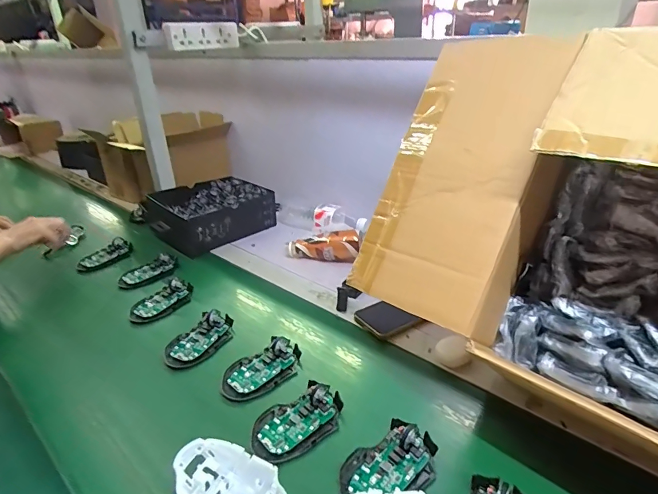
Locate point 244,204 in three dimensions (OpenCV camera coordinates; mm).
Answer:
(-190, -95, 920)

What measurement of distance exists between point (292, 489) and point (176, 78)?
37.36 inches

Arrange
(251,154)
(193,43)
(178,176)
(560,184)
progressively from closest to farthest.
(560,184), (193,43), (178,176), (251,154)

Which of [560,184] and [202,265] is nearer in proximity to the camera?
[560,184]

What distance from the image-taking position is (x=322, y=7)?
3.614 feet

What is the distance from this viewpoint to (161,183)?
95.0 cm

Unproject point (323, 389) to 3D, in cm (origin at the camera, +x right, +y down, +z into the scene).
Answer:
(-0.7, 17.6, 50.6)

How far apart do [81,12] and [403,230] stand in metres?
1.806

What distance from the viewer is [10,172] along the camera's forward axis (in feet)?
6.353

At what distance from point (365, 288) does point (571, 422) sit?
0.282m

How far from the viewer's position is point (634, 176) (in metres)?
0.452

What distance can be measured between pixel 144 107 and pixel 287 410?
683 millimetres

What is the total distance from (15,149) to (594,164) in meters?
2.097

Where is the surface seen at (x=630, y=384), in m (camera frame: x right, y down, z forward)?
(0.294, 0.134, 0.401)

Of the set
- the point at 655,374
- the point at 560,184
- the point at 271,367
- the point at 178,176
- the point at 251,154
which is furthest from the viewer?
the point at 251,154

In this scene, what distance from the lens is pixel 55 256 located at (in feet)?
3.001

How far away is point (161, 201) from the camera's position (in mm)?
920

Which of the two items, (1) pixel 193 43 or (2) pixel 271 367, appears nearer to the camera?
(2) pixel 271 367

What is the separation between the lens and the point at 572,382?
44.2 cm

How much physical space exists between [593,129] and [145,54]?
79.3 cm

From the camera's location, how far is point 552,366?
45.3cm

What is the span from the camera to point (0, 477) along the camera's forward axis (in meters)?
0.463
